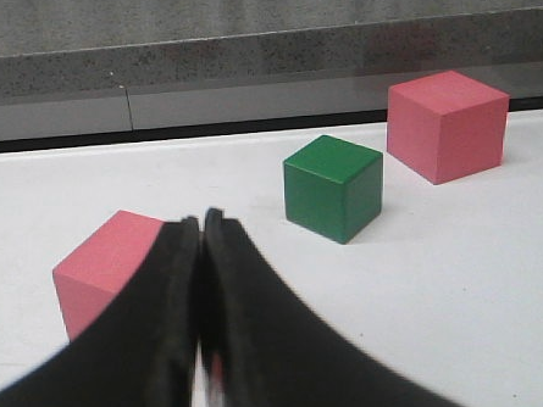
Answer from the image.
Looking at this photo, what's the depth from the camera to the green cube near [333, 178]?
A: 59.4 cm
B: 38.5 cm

B

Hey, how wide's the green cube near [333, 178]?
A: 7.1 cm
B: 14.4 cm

A

